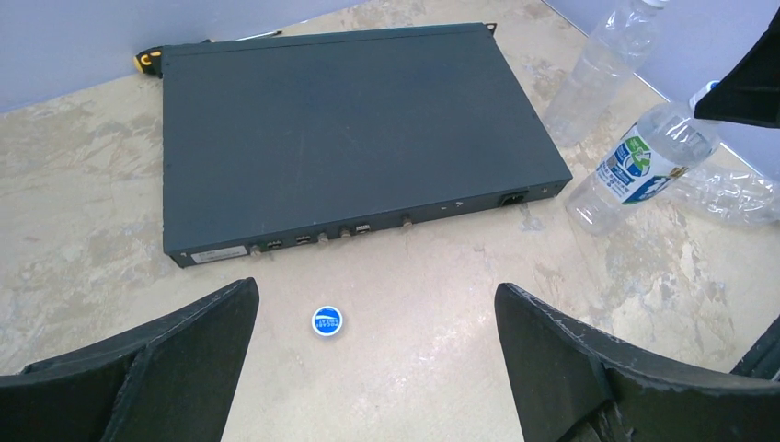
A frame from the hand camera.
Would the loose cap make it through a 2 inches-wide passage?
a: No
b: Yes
b
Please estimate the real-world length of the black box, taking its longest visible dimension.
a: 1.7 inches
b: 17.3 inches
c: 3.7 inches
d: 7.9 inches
b
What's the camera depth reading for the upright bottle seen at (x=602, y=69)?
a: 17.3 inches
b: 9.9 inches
a
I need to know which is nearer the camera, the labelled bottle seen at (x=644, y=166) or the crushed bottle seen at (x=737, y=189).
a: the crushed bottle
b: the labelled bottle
b
